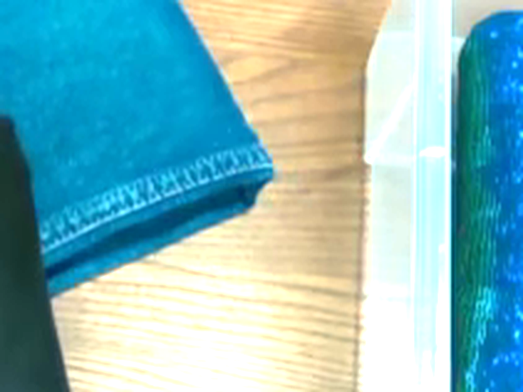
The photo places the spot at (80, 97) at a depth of 0.354 meters.
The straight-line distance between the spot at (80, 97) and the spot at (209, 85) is 0.060 meters.
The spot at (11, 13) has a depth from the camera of 0.364 meters.
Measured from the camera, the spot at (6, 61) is 0.355 meters away.
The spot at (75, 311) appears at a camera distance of 0.372 meters.
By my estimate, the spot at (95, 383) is 0.361 meters from the camera.
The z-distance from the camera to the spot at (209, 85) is 0.378 meters.
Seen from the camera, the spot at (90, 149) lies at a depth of 0.345 meters.
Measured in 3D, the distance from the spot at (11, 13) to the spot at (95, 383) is 0.172 meters.
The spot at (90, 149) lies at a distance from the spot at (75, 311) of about 0.080 meters.
